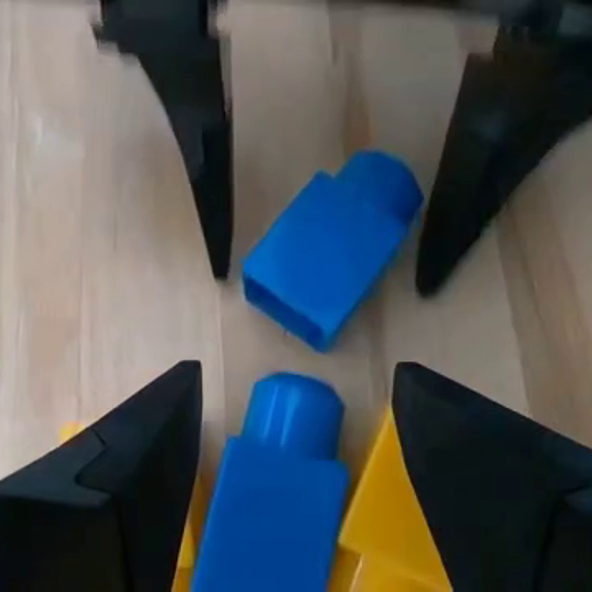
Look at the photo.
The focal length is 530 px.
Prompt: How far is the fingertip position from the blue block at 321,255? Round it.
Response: Close to 5 centimetres.

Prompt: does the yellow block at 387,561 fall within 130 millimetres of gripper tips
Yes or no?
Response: yes

